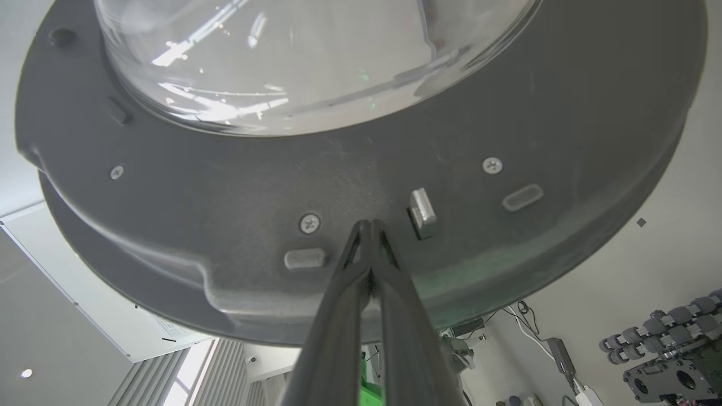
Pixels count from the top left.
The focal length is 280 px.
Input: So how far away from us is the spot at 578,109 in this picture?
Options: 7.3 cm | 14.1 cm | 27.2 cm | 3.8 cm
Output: 14.1 cm
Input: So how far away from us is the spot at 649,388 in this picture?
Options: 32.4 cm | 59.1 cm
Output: 59.1 cm
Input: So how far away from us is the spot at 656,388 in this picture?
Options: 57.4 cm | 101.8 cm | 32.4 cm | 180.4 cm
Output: 57.4 cm
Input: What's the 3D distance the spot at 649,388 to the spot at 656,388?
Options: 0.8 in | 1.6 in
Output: 0.8 in
